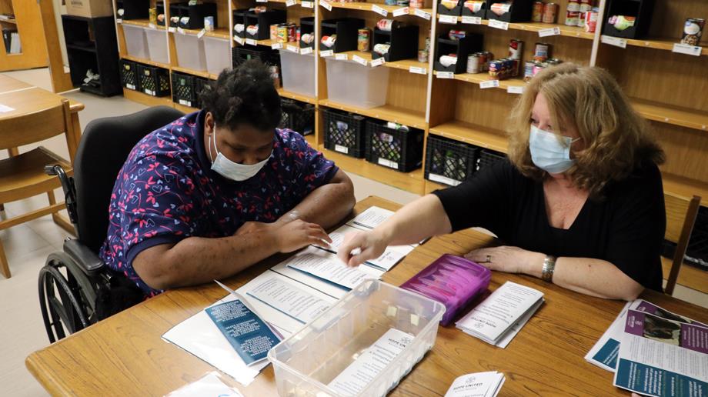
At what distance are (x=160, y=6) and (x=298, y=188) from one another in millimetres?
4594

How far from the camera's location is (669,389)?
1052 mm

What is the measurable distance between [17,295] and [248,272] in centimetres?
179

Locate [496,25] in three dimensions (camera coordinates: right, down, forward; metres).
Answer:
(0.81, -0.98, 3.09)

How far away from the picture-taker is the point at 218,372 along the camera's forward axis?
107 cm

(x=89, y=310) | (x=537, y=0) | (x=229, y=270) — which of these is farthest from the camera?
(x=537, y=0)

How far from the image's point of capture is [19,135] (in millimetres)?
2598

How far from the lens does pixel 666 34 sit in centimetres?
284

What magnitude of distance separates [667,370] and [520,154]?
68 cm

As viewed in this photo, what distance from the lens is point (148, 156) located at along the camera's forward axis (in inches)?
56.4

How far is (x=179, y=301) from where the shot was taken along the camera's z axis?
129 centimetres

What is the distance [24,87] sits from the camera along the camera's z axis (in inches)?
127

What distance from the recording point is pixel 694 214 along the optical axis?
1.52 meters

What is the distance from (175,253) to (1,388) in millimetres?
1273

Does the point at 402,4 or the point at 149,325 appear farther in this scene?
the point at 402,4

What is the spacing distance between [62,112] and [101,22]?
3.51 m

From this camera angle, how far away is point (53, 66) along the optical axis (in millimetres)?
5977

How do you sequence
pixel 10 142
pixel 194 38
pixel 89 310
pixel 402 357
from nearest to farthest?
pixel 402 357 < pixel 89 310 < pixel 10 142 < pixel 194 38

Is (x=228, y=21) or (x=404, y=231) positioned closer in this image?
(x=404, y=231)

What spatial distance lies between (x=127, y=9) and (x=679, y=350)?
591 centimetres

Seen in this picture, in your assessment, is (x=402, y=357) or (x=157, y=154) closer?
(x=402, y=357)

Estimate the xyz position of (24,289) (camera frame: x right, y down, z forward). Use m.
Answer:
(-1.61, 0.44, 2.65)

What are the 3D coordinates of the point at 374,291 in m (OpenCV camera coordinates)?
(0.05, 0.21, 1.22)
